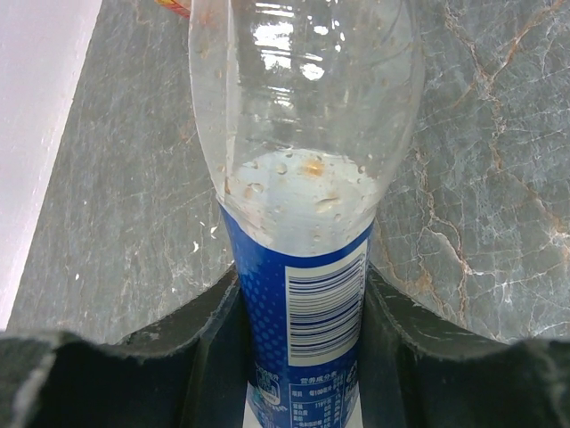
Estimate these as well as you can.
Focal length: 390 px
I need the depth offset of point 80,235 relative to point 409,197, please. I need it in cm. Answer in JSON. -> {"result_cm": 24.2}
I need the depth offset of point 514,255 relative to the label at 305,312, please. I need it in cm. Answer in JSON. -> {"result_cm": 11.6}
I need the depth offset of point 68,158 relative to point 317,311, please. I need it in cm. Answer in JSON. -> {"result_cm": 48.5}
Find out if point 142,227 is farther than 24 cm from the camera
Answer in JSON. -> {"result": true}
